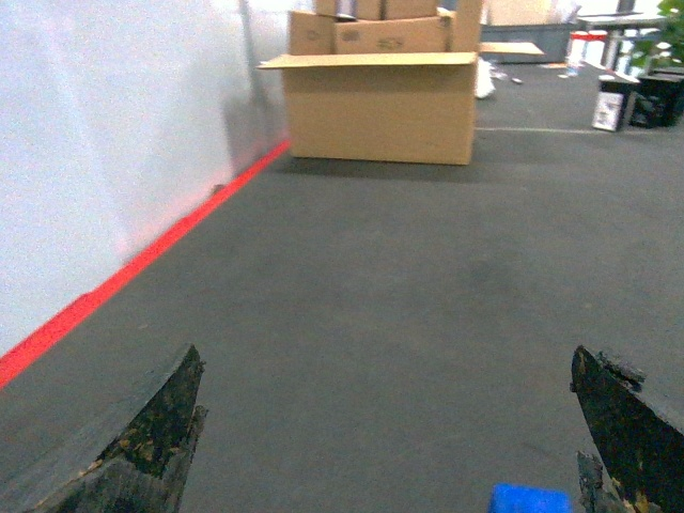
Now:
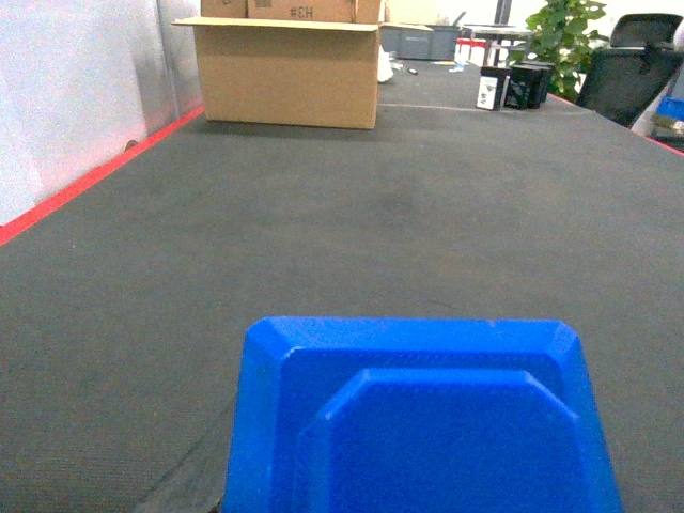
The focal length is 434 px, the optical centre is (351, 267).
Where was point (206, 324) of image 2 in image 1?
[257, 455]
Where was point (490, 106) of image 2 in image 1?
[610, 127]
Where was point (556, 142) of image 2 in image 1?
out of view
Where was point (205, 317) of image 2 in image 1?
[257, 445]
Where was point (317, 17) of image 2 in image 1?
[408, 48]
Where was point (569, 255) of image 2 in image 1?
out of view
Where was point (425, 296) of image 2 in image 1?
[520, 435]
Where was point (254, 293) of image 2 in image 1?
[314, 411]
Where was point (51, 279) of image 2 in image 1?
[115, 371]
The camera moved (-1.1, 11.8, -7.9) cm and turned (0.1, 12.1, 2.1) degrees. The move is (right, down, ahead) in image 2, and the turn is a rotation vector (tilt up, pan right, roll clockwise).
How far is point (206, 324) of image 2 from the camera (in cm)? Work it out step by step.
Match in image 1: (257, 455)
Lens distortion: small
With the camera's turn undone = (257, 455) rotated by (-0.1, -12.1, -2.1) degrees = (163, 475)
Parallax in y = 475 - 324 = 151 px
Pixels from centre = 475 - 267 = 208 px
Depth = (focal length · move down - pixels from centre · move ahead) / parallax = (434 · 11.8 - 208 · (-7.9)) / 151 = (5121.2 - (-1643.2)) / 151 = 6764.4 / 151 = 44.8 cm
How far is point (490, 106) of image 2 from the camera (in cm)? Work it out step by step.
Match in image 1: (610, 127)
Lens distortion: small
With the camera's turn undone = (610, 127) rotated by (-0.1, -12.1, -2.1) degrees = (493, 134)
Parallax in y = 134 - 106 = 28 px
Pixels from centre = 134 - 267 = -133 px
Depth = (focal length · move down - pixels from centre · move ahead) / parallax = (434 · 11.8 - (-133) · (-7.9)) / 28 = (5121.2 - 1050.7) / 28 = 4070.5 / 28 = 145.4 cm
